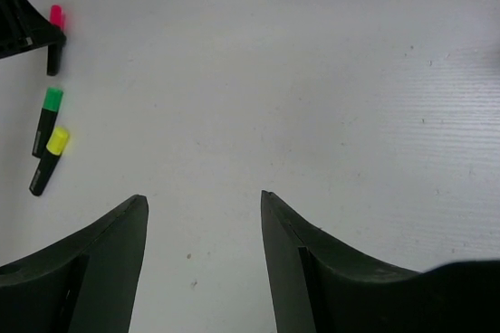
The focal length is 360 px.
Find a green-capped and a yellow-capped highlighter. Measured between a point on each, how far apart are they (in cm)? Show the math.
Green-capped: at (54, 93), depth ≈ 50.9 cm
Yellow-capped highlighter: at (61, 136), depth ≈ 48.6 cm
Difference in the image plane ≈ 6.5 cm
Depth difference = 50.9 - 48.6 = 2.3 cm
Straight-line distance = √(difference in the image plane² + depth difference²) = √(6.5² + 2.3²) = 6.9 cm
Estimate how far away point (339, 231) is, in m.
0.285
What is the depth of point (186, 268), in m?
0.360
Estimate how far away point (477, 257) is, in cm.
23.5
